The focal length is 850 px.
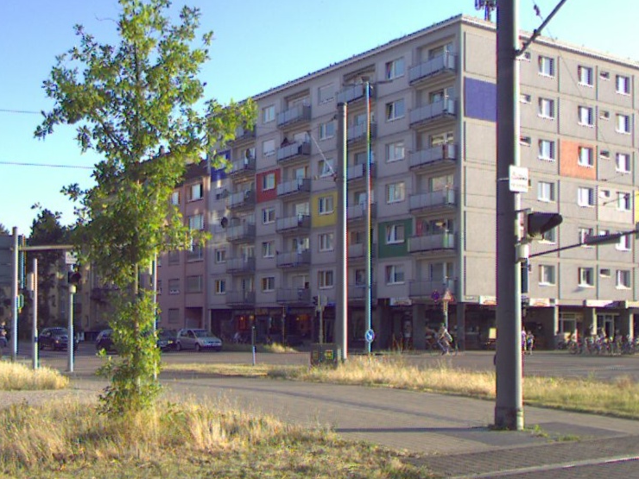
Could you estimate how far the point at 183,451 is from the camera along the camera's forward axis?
357 inches

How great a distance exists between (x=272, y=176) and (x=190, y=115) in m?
63.0

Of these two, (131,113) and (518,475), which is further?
(131,113)

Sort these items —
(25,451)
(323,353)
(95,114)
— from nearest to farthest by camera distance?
(25,451)
(95,114)
(323,353)

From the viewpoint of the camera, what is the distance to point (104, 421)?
31.2 ft

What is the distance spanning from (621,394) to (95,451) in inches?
399

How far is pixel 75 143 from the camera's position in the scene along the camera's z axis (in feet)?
30.9

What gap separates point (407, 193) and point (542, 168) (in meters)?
10.2

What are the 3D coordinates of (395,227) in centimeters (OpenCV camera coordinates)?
(506, -78, 6225)

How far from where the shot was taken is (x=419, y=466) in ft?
29.0

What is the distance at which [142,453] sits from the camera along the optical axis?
8925 millimetres

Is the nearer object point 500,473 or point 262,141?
point 500,473

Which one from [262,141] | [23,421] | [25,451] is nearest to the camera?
[25,451]

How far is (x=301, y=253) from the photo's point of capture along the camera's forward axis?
68.7m

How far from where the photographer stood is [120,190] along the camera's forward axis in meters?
10.0

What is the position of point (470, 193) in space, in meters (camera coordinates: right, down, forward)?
(9.53, -2.80, 58.62)

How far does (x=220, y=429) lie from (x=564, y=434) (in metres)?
4.43

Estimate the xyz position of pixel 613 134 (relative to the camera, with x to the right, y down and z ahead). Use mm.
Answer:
(21378, -7354, 69133)

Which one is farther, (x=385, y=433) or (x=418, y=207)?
(x=418, y=207)

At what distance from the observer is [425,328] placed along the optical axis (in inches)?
2488

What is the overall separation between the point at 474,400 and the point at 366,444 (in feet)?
17.3

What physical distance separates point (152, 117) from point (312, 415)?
473 centimetres

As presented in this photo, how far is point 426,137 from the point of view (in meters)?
61.1
